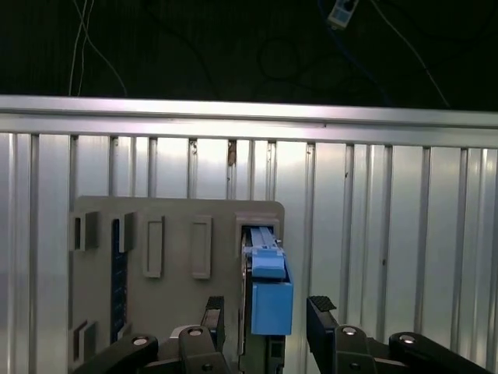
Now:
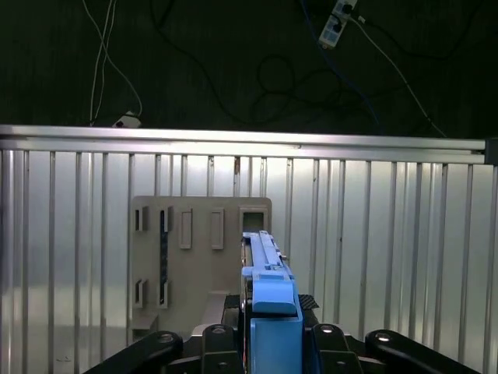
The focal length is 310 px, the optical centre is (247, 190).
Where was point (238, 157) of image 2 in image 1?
[233, 140]
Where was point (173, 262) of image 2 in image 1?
[136, 298]
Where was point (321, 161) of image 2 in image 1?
[357, 147]
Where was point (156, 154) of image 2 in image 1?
[110, 136]
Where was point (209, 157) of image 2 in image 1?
[190, 140]
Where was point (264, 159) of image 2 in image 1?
[273, 143]
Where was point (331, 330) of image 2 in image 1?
on the gripper
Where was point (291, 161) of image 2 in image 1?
[312, 147]
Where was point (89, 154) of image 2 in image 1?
[10, 136]
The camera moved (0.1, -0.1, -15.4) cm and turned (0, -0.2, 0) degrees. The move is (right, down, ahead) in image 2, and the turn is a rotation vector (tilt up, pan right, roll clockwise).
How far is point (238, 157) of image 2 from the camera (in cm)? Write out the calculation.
Match in image 1: (233, 140)
Lens distortion: small
Without the rotation = (233, 140) rotated by (0, 0.2, 0) degrees = (234, 140)
Shift in y = 140 - 157 = -17 px
Pixels from centre = 140 - 190 = -50 px
Depth = (focal length * move down - pixels from centre * move ahead) / shift = (310 * (-0.1) - (-50) * (-15.4)) / (-17) = (-31 - 770) / (-17) = -801 / (-17) = 47.1 cm
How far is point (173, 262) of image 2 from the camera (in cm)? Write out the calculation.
Match in image 1: (136, 298)
Lens distortion: small
Without the rotation = (136, 298) rotated by (0, 0.2, 0) degrees = (137, 298)
Shift in x = 137 - 173 = -36 px
Pixels from centre = 137 - 247 = -110 px
Depth = (focal length * move right - pixels from centre * move ahead) / shift = (310 * 0.1 - (-110) * (-15.4)) / (-36) = (31 - 1694) / (-36) = -1663 / (-36) = 46.2 cm
